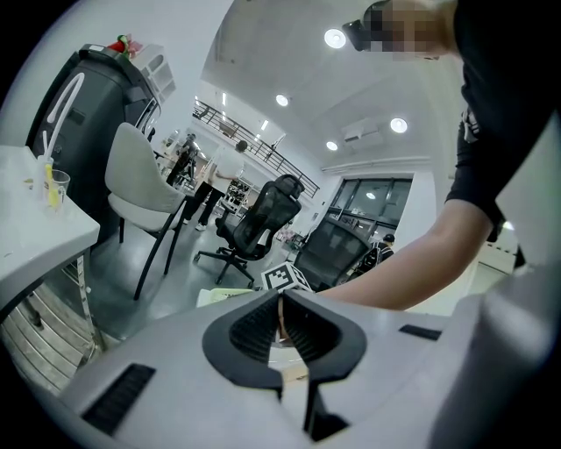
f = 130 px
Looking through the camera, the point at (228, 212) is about 46.7 inches away.
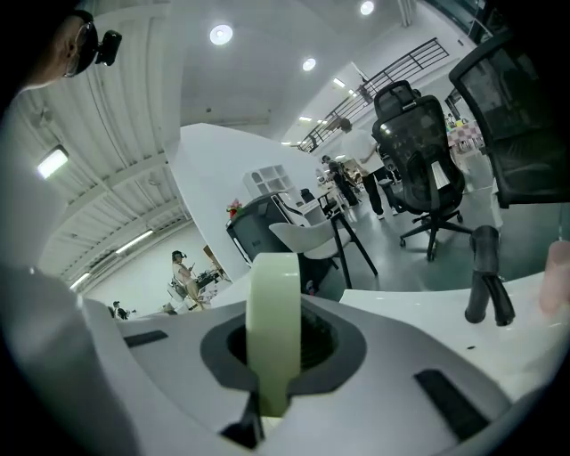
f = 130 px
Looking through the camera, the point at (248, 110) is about 193.7 inches away.
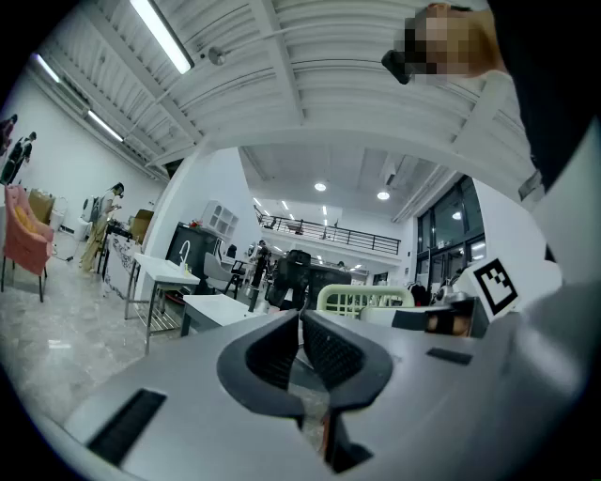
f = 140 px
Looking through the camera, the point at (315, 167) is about 255.9 inches away.
